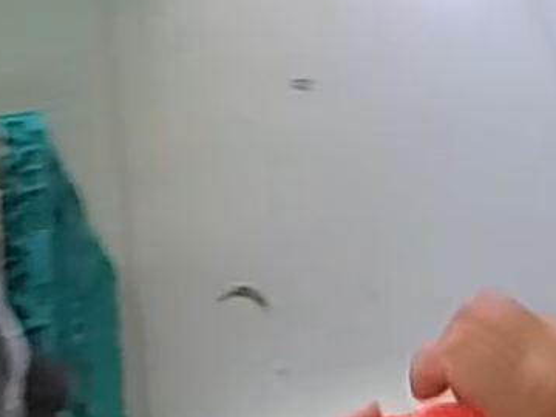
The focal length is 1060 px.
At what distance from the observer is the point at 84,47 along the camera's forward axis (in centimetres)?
177.7

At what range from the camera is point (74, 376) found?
1.21 meters

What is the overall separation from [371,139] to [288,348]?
0.34m

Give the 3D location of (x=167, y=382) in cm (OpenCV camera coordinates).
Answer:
(-14.8, 23.6, 148.4)

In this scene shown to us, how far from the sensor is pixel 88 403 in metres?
1.23

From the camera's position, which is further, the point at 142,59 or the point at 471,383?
the point at 142,59

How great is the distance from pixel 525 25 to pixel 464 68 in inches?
4.67

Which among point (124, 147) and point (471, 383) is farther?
point (124, 147)

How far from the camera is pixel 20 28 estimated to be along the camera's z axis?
1792mm

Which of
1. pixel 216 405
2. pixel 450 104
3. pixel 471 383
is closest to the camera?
pixel 471 383

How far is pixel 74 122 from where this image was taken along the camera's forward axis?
1.67 m

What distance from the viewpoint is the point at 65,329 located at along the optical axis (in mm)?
1181

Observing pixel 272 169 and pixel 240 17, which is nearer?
pixel 272 169

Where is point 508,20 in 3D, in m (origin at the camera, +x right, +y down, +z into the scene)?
(0.363, -0.296, 1.630)

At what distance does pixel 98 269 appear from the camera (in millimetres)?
1403

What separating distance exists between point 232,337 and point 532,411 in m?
1.15

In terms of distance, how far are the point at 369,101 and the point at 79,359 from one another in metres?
0.63

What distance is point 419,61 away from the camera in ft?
5.41

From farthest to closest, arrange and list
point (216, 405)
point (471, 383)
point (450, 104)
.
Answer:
1. point (450, 104)
2. point (216, 405)
3. point (471, 383)

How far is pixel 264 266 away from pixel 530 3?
58.9cm

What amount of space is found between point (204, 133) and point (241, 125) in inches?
2.23

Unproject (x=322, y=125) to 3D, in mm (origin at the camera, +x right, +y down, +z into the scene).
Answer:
(67, -126, 1610)

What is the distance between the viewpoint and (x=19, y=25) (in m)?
1.81
